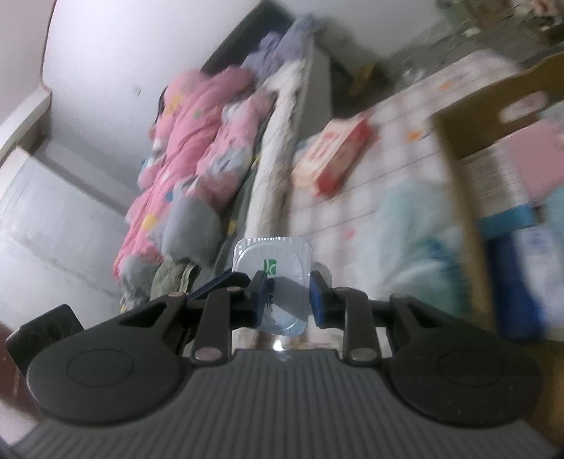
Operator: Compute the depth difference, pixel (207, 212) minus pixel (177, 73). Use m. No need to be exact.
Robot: -1.2
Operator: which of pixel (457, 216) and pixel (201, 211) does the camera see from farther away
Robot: pixel (201, 211)
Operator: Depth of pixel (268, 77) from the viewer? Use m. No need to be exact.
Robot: 1.4
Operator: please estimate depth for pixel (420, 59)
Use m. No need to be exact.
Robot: 1.2
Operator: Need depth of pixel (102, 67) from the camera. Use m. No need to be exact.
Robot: 1.8
